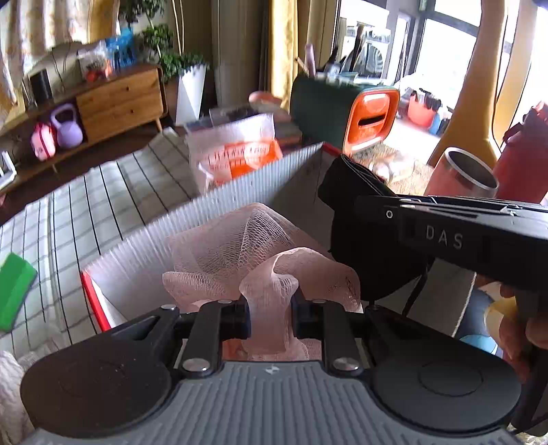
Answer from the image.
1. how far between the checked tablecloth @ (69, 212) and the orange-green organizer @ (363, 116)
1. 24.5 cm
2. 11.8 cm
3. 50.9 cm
3. 50.9 cm
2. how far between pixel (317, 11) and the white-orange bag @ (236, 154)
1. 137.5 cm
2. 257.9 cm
1. 137.5 cm
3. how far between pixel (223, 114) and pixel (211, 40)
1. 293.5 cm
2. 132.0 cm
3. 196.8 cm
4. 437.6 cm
2. 132.0 cm
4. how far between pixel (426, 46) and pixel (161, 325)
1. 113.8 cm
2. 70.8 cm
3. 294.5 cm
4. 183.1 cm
3. 294.5 cm
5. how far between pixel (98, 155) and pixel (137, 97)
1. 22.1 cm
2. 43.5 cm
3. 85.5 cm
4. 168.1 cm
2. 43.5 cm
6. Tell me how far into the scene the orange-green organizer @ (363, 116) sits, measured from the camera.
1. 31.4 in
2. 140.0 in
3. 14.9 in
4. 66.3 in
3. 14.9 in
